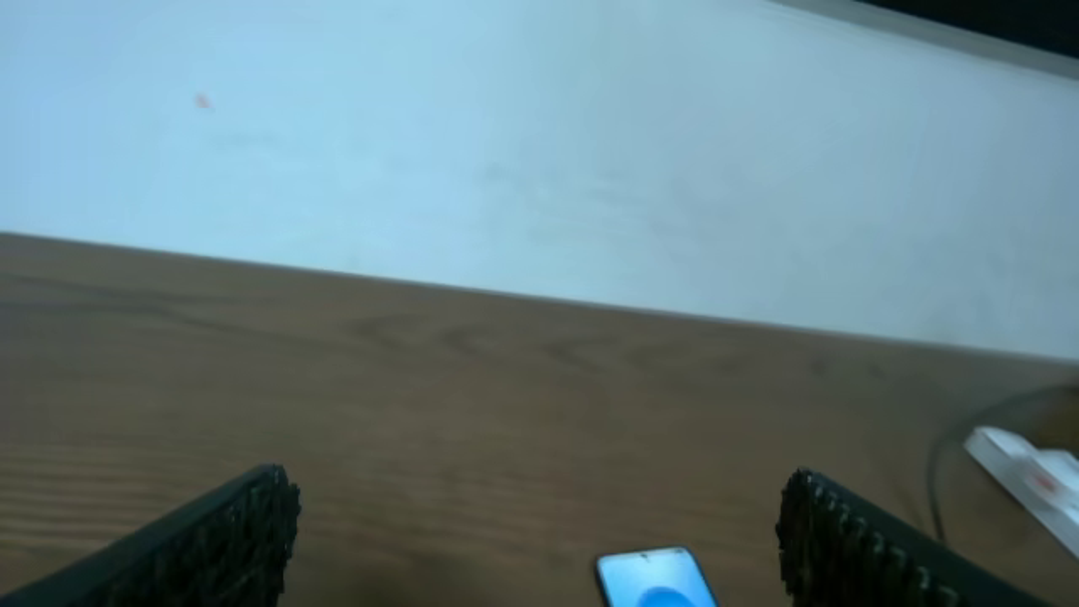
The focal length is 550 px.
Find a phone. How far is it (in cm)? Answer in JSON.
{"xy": [649, 579], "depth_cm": 36.6}
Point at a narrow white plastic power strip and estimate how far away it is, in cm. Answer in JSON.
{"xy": [1036, 472], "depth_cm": 50.6}
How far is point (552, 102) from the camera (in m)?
0.552
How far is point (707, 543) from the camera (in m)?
0.412
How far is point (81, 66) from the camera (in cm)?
48.3
